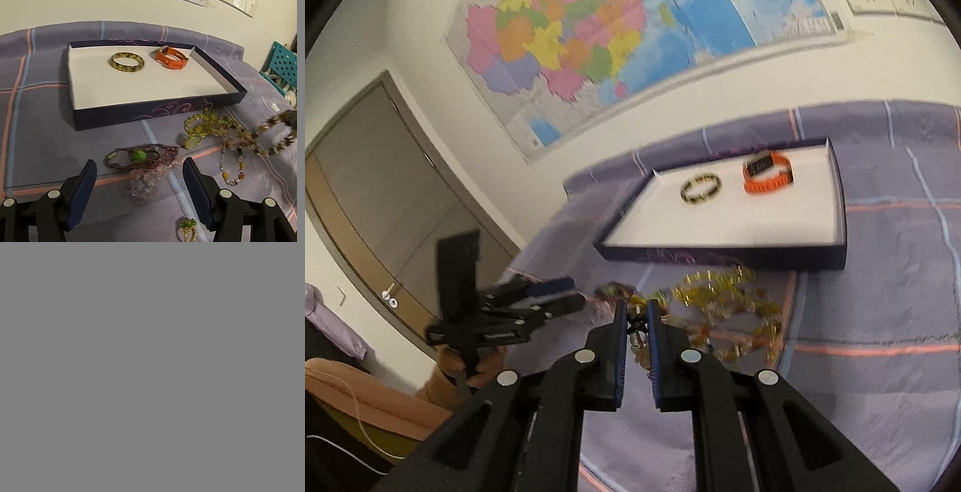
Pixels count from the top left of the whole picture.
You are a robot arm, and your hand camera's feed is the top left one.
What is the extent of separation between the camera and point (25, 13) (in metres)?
0.226

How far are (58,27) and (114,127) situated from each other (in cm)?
28.6

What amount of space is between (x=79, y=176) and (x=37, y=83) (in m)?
0.194

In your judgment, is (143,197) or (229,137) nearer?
(143,197)

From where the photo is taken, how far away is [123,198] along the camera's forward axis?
0.136 m

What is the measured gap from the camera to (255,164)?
0.656 feet

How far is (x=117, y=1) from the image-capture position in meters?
0.310

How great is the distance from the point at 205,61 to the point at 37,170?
384 mm

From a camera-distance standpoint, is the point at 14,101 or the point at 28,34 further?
the point at 28,34

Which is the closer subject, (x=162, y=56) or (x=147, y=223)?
(x=147, y=223)

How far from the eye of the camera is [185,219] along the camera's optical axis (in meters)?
0.134

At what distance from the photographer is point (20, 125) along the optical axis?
151 millimetres

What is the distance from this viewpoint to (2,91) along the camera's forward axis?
0.172 meters

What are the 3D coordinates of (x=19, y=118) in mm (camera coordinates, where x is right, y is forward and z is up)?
(-158, 157, 4)

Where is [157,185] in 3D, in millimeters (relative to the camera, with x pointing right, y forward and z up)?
(10, 154, -63)

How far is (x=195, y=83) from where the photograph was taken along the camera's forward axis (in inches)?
11.83

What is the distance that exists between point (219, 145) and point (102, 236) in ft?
0.590

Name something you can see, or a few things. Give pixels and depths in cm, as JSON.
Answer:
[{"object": "green bead", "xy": [142, 156], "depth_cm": 16.1}]
